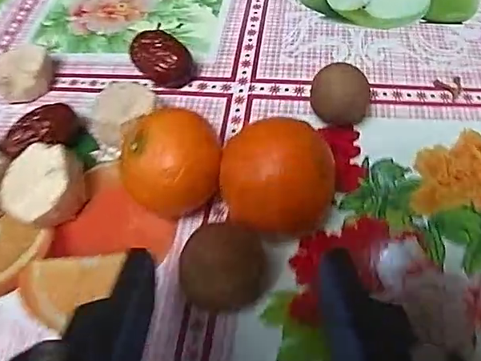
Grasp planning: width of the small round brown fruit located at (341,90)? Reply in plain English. Maybe 1.7 cm.
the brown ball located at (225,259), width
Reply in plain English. That'd be about 2.1 cm.
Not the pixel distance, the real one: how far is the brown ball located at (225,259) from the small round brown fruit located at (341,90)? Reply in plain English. I'd say 6.0 cm.
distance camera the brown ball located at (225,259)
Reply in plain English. The camera is 11.0 cm from the brown ball located at (225,259).
